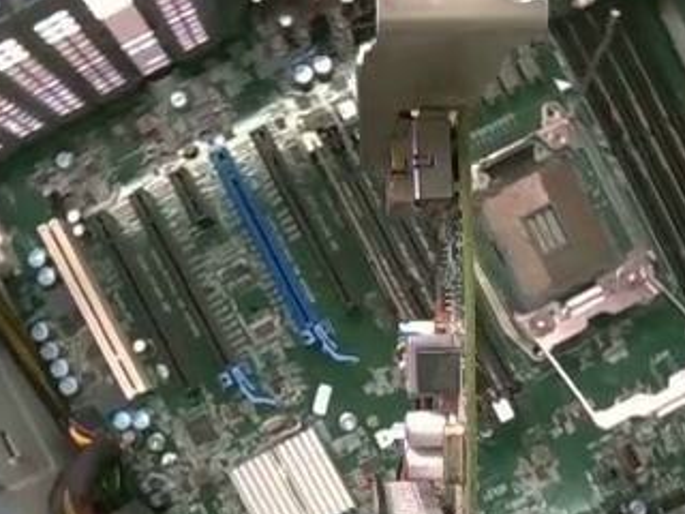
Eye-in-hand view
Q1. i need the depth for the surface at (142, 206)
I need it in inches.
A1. 15.1 inches

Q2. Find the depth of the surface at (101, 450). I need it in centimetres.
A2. 32.4 centimetres

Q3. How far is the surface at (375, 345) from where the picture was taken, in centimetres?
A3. 38.4 centimetres

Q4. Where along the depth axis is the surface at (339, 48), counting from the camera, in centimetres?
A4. 39.8 centimetres

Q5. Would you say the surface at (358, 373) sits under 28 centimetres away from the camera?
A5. nope

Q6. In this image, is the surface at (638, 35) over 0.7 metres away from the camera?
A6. nope

